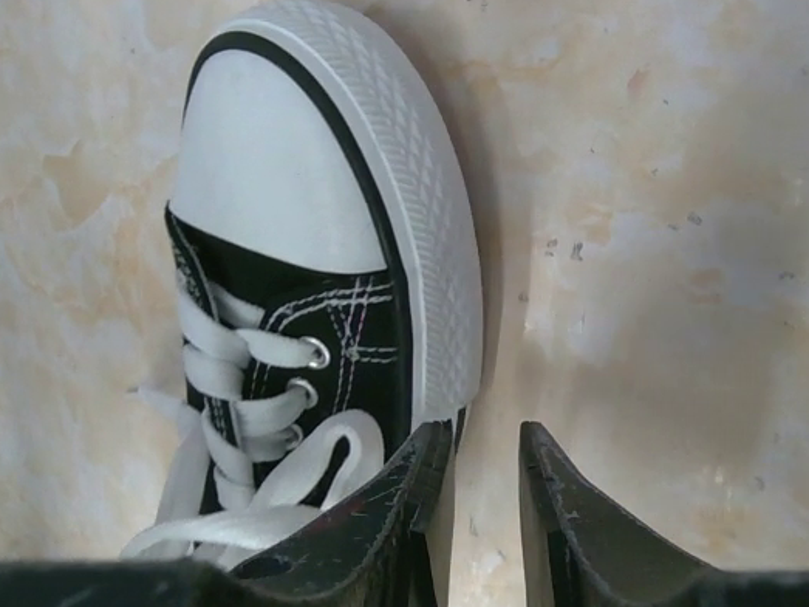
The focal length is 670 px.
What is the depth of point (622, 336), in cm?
15.9
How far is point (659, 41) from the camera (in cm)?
13.9
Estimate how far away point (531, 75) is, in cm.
15.5
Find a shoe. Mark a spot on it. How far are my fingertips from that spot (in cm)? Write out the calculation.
Where the fingertips would meet: at (482, 436), depth ~ 14.9 cm
Shoe: at (319, 216), depth ~ 14.9 cm
Forward = object depth - fingertip depth = 14.9 - 14.9 = 0.0 cm
Right of the fingertips ~ -3.6 cm
Down from the fingertips ~ -4.9 cm
Distance = sqrt(forward**2 + right**2 + down**2) = sqrt(0.0**2 + (-3.6)**2 + (-4.9)**2) = 6.1 cm
